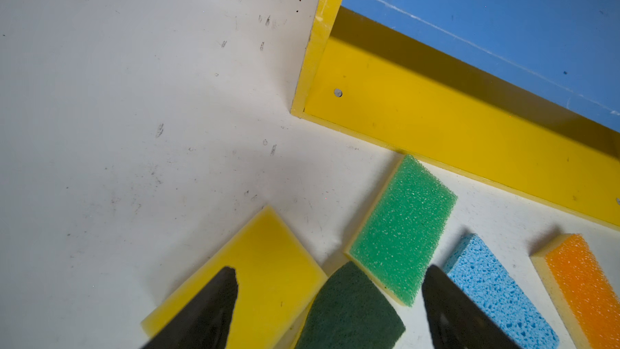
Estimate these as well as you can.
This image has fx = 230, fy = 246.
A person faces the camera. To push the scourer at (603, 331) toward the green sponge at (392, 246), which way should they slide it, their left or right?
Right
After mirroring the image left-to-right, is the scourer on the right or left side?
Left
Rotate this picture by 180°. Which side is the yellow sponge at (280, 278) on relative to the green sponge at (392, 246), right or left?
Right
Starting a slow upward pan at the bottom of the picture, which would a viewer see before the other: the scourer or the green sponge at (392, 246)?
The scourer
If the robot must leave behind whichever item appears nearer the top of the photo, which of the yellow sponge at (280, 278) or the scourer does it take?
The scourer
